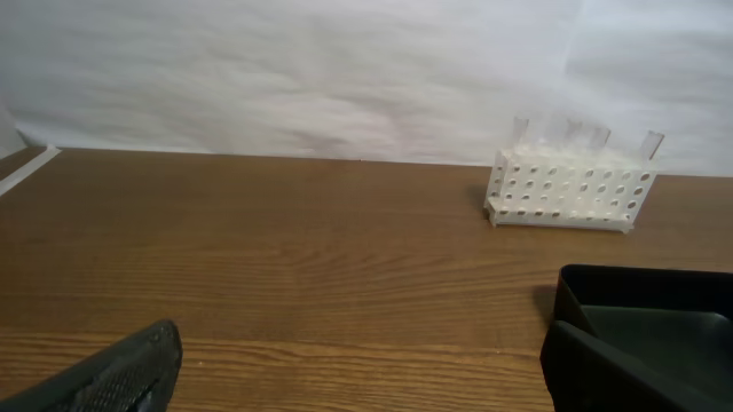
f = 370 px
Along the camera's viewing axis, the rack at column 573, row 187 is 438 mm out.
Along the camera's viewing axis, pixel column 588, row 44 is 537 mm out.
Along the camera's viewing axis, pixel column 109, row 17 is 536 mm out.
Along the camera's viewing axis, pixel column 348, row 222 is 465 mm out.
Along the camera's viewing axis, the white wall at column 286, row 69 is 562 mm out.
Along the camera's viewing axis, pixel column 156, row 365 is 87 mm out.
